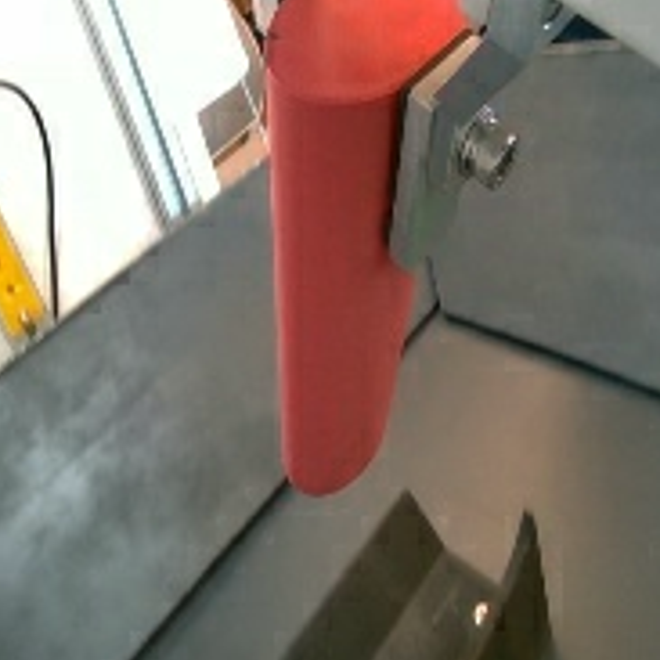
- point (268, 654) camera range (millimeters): 396
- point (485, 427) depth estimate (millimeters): 464
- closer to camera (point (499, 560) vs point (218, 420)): point (499, 560)
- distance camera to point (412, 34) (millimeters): 124
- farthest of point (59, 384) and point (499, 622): point (59, 384)
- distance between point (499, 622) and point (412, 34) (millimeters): 245
